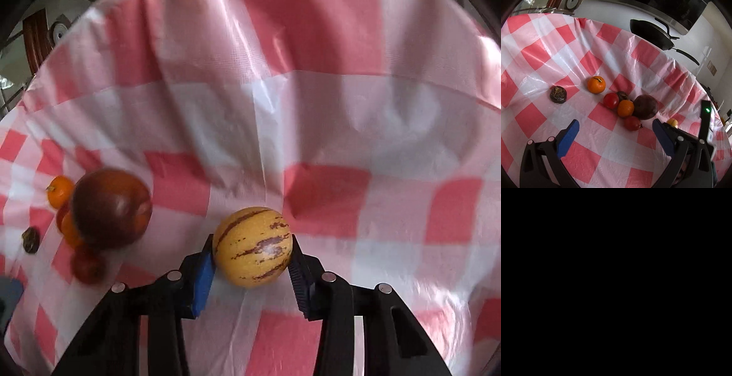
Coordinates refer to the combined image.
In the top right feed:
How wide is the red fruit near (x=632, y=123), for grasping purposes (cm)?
Approximately 3.6 centimetres.
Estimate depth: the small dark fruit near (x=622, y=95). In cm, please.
Approximately 22.5 centimetres.
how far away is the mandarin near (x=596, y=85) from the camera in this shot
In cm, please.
Approximately 20.3 centimetres.
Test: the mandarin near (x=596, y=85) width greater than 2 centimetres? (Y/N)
Y.
